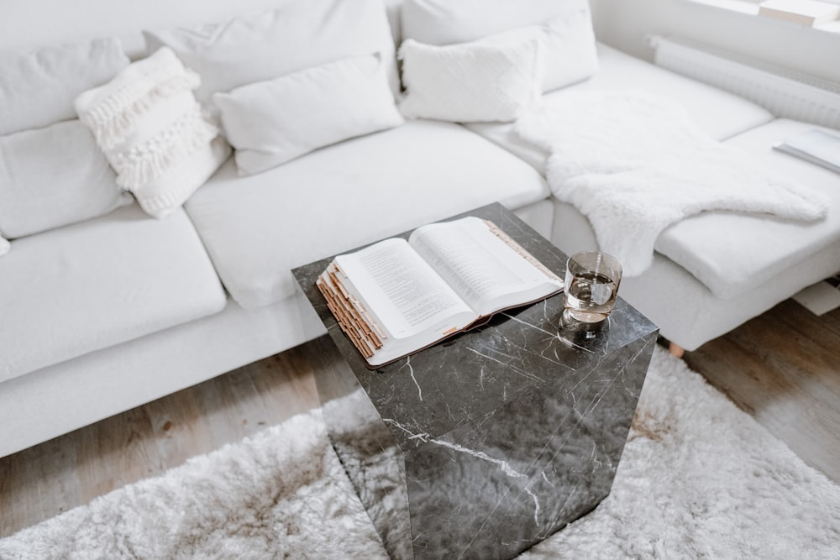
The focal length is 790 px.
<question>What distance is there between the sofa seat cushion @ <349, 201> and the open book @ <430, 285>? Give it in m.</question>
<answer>I get 0.47 metres.</answer>
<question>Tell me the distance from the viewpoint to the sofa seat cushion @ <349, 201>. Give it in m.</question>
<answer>Somewhere near 1.64 metres.</answer>
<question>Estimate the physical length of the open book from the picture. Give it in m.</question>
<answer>My estimate is 0.34 metres.</answer>
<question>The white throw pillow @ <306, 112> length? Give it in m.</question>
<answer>Looks like 0.38 metres.</answer>
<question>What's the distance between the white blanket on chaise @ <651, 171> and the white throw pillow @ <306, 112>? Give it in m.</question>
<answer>About 0.77 metres apart.</answer>
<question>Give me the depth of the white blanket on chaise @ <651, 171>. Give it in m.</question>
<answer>Its depth is about 1.69 metres.</answer>
